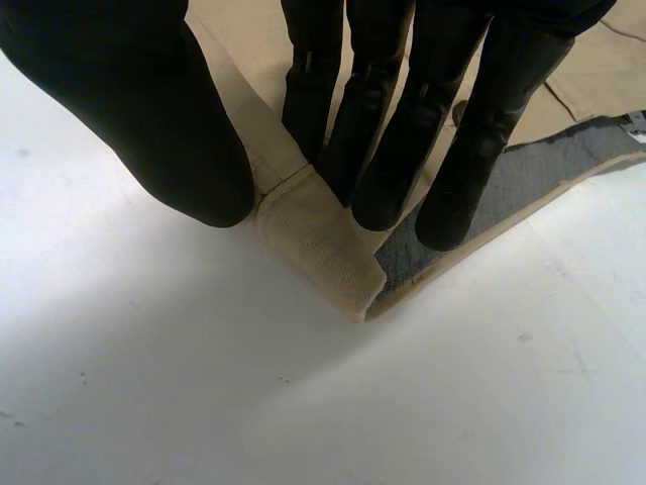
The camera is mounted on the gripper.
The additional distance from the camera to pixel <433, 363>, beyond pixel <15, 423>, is 0.041 m.
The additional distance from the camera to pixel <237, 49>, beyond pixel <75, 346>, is 0.074 m.
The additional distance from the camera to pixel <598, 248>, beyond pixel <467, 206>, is 0.085 m.
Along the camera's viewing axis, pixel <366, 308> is 0.128 m out.
